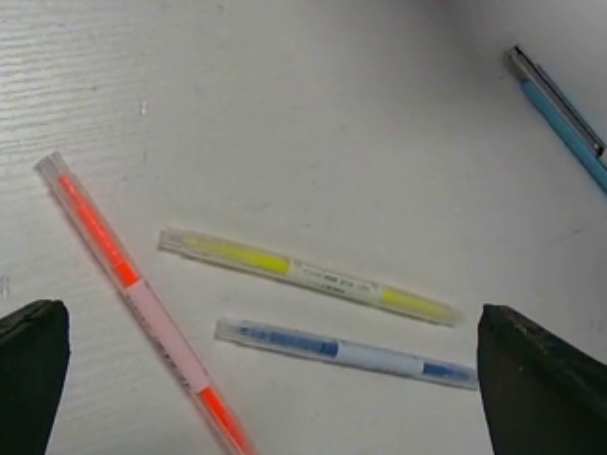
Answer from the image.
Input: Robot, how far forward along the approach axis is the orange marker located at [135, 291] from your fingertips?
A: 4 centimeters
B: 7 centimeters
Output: B
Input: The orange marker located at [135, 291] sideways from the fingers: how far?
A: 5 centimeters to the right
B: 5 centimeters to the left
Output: B
